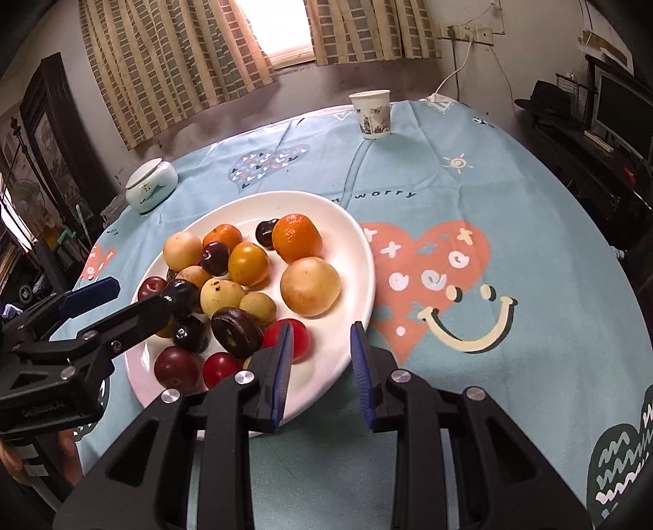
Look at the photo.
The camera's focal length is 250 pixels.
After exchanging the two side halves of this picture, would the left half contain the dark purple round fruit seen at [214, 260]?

No.

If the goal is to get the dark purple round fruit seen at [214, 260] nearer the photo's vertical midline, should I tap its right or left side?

Left.

